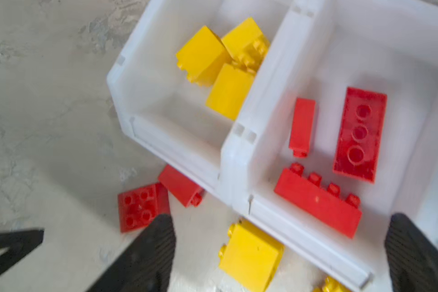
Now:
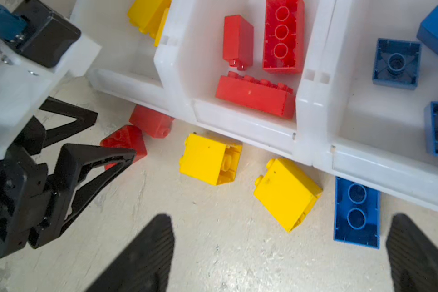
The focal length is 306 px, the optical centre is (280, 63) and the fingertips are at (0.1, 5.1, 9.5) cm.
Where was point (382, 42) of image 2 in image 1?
out of view
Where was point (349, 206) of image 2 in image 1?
out of view
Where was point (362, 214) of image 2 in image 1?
out of view
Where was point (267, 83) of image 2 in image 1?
[337, 192]
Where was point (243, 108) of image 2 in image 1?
[305, 214]
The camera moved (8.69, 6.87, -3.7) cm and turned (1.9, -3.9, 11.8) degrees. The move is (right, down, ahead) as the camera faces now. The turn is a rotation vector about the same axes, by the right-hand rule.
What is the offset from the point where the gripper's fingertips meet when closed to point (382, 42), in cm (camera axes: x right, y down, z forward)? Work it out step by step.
In image 1: out of view, so can't triangulate
Depth ~ 24.2 cm
Right of the camera ~ 8.1 cm
Down from the camera ~ -1.5 cm
From the fingertips = (right, down, depth) - fingertips = (8.1, -1.5, 24.2) - (0.1, 5.1, 9.5) = (8.0, -6.6, 14.7) cm
Between the fingers? no
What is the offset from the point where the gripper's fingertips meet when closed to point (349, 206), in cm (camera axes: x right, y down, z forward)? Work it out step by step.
In image 1: out of view, so can't triangulate
Depth ~ 22.8 cm
Right of the camera ~ 5.2 cm
Down from the camera ~ 10.0 cm
From the fingertips = (right, down, depth) - fingertips = (5.2, 10.0, 22.8) - (0.1, 5.1, 9.5) = (5.1, 4.9, 13.3) cm
Between the fingers? no
